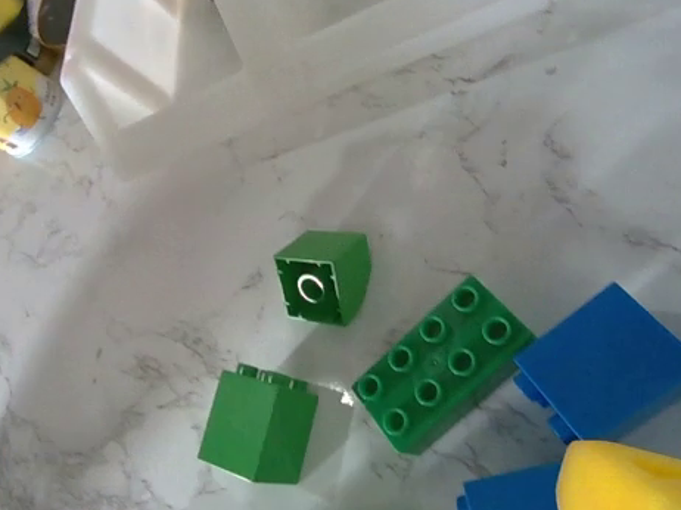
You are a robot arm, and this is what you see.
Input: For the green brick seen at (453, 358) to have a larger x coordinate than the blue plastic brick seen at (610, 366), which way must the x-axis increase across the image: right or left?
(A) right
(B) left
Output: B
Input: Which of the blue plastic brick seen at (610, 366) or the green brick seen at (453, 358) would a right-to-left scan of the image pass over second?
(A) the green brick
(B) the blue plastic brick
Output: A
